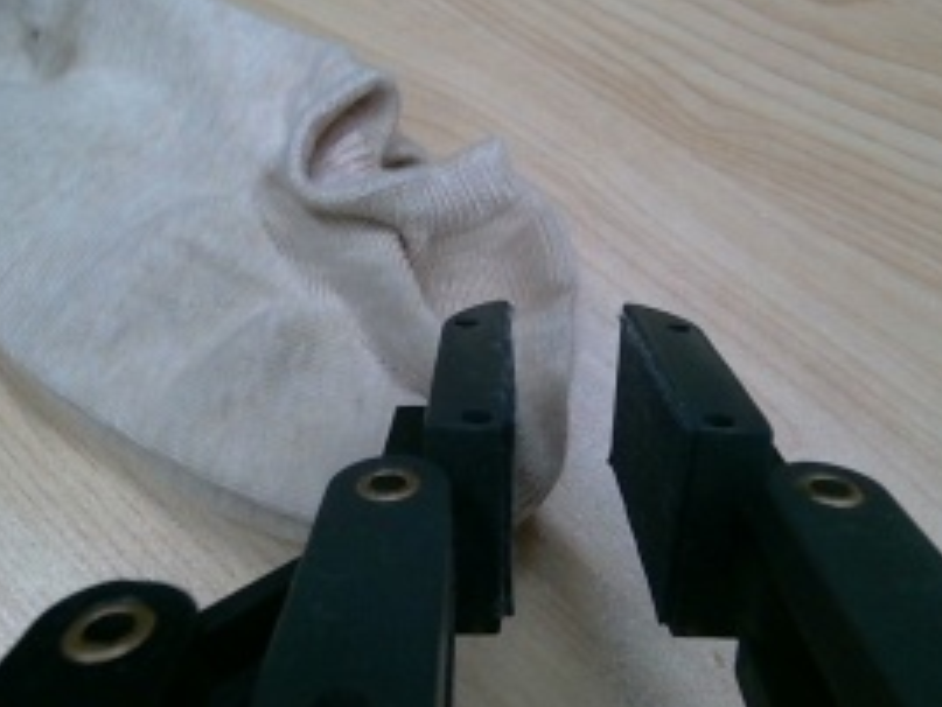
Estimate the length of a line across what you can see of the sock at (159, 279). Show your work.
Real size ≈ 8.1 cm
Edges: (87, 415), (292, 32)
Size in the image = √((292 - 87)² + (415 - 32)²) = 434 px
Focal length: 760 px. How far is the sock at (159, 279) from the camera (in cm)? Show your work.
Distance = focal length · real size / size in the image = 760 · 8.1 / 434 = 14.2 cm
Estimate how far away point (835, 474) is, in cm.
7.1
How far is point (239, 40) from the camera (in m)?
0.15
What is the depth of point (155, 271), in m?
0.12
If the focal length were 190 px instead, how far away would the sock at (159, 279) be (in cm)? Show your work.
Distance = focal length · real size / size in the image = 190 · 8.1 / 434 = 3.5 cm
